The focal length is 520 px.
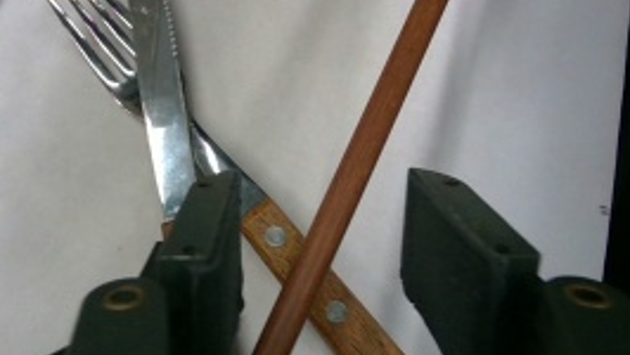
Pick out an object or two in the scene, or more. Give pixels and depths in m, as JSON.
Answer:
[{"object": "fork", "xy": [88, 24], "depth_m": 0.177}, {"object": "serrated knife", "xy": [157, 91], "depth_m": 0.163}]

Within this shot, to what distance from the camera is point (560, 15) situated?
0.594ft

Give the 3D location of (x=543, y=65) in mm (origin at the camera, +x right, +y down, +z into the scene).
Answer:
(76, -38, 176)

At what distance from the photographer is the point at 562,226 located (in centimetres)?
16.1

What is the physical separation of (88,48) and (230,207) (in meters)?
0.116

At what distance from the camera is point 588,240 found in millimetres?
160

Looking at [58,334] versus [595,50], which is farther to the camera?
[595,50]

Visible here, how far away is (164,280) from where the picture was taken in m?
0.071

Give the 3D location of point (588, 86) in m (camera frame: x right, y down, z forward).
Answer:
(0.089, -0.030, 0.174)

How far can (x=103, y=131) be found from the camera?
168 mm

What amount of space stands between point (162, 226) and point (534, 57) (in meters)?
0.133

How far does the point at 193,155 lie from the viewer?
159mm

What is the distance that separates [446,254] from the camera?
0.085 metres

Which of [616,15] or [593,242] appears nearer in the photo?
[593,242]

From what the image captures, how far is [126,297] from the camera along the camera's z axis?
0.067m

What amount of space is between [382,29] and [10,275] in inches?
5.75

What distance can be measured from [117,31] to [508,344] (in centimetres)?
15.8

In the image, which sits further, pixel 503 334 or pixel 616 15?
pixel 616 15
